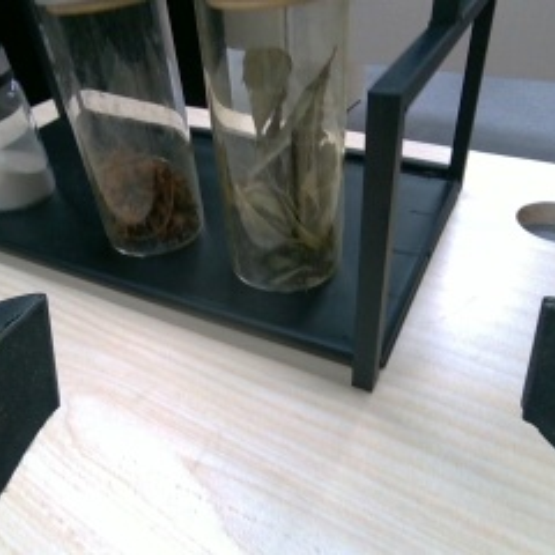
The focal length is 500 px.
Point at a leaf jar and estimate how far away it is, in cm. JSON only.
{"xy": [271, 40], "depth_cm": 19.7}
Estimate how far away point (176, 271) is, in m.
0.30
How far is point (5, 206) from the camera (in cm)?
37.1
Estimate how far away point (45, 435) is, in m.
0.23
